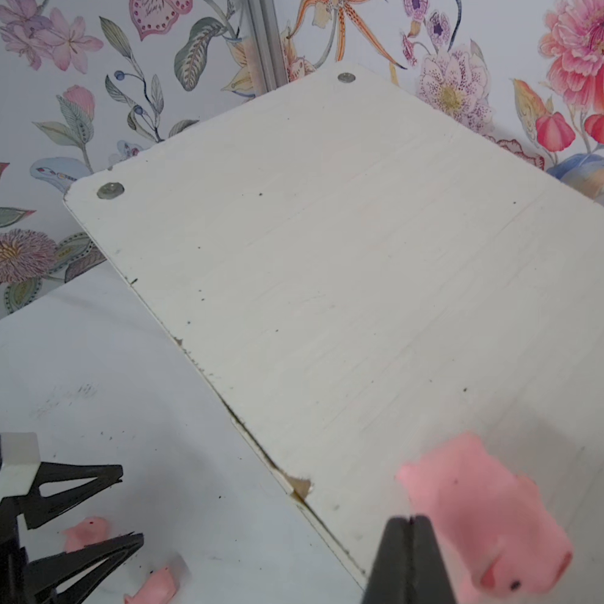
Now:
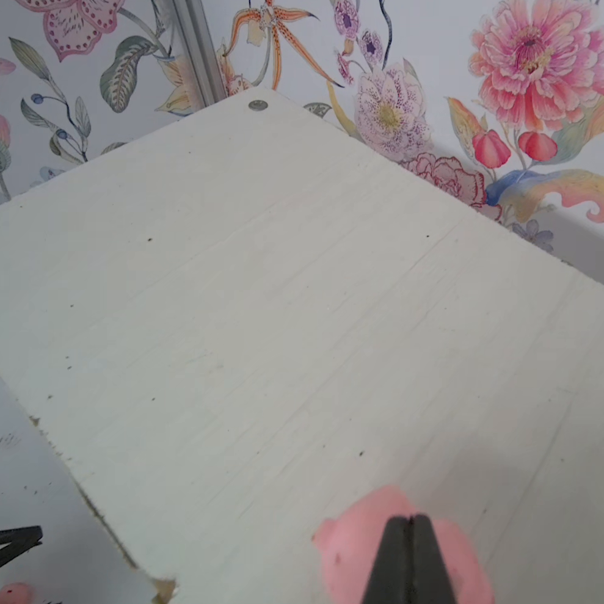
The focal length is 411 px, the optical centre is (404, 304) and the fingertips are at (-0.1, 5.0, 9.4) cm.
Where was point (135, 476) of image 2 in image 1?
[268, 392]
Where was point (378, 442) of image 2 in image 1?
[479, 383]
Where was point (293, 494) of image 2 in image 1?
[406, 420]
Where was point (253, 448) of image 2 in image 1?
[367, 378]
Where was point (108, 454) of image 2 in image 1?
[242, 372]
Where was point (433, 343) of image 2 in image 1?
[525, 299]
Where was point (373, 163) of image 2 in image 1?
[459, 134]
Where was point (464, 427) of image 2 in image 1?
[556, 378]
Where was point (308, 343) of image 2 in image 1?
[410, 292]
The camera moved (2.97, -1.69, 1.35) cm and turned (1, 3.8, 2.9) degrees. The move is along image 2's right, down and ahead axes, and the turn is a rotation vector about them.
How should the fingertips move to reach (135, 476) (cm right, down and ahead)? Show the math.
Same point in image 1: (268, 392)
Lens distortion: small
With the camera's turn undone = (268, 392) rotated by (-1, -3.8, -2.9) degrees = (241, 409)
Shift in x = 241 - 135 = 106 px
Pixels from centre = 241 - 404 = -163 px
Depth = (focal length × move right - pixels from centre × move ahead) / shift = (411 × 2.97 - (-163) × 1.35) / 106 = (1220.67 - (-220.05)) / 106 = 1440.72 / 106 = 13.6 cm
Right of the camera ≈ -8.9 cm
Down from the camera ≈ 5.4 cm
Offset = (right, down, depth) - fingertips = (-8.9, 5.4, 13.6) - (-0.1, 5.0, 9.4) = (-8.8, 0.4, 4.2) cm
Between the fingers? no
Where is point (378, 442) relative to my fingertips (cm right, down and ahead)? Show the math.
Same point in image 1: (479, 383)
Lens distortion: small
With the camera's turn undone = (479, 383) rotated by (-1, -3.8, -2.9) degrees = (455, 386)
Shift in x = 455 - 378 = 77 px
Pixels from centre = 455 - 404 = 51 px
Depth = (focal length × move right - pixels from centre × move ahead) / shift = (411 × 2.97 - 51 × 1.35) / 77 = (1220.67 - 68.85) / 77 = 1151.82 / 77 = 15.0 cm
Right of the camera ≈ -0.9 cm
Down from the camera ≈ 4.7 cm
Offset = (right, down, depth) - fingertips = (-0.9, 4.7, 15.0) - (-0.1, 5.0, 9.4) = (-0.8, -0.3, 5.6) cm
Between the fingers? no
